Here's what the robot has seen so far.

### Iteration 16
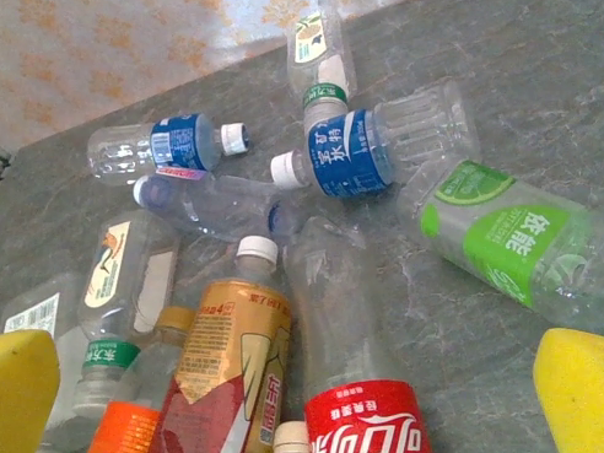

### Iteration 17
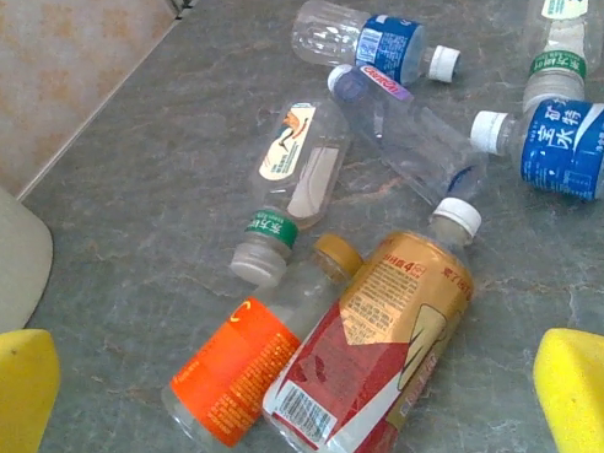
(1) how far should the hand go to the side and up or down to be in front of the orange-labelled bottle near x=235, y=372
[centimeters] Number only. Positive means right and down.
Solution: (-3.7, 16.8)
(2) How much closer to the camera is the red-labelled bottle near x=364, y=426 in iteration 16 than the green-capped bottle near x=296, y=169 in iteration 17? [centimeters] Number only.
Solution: 15.1
